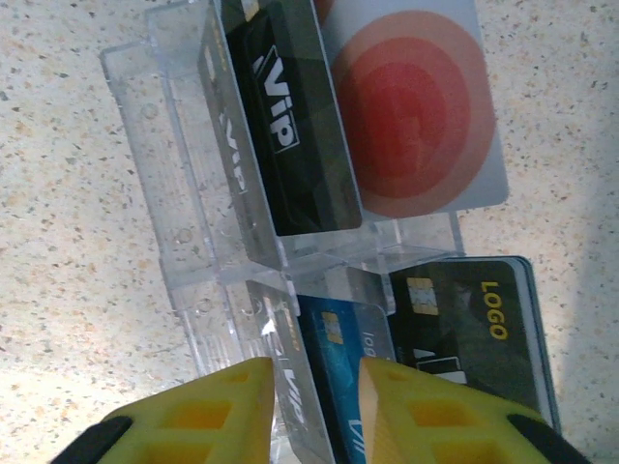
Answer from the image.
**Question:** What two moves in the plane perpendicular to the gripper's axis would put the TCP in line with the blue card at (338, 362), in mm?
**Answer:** It's 8 millimeters right and 22 millimeters down.

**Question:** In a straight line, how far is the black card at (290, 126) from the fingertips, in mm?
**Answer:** Distance is 72 millimeters.

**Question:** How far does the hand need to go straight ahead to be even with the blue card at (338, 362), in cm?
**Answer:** It's 2.7 centimeters.

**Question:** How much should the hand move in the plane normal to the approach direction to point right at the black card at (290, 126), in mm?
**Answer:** It's 8 millimeters left and 51 millimeters up.

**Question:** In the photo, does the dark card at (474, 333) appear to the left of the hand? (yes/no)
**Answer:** no

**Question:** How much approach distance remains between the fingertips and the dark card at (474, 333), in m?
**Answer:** Close to 0.009 meters.

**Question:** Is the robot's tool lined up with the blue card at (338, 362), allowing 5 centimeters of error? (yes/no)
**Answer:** yes

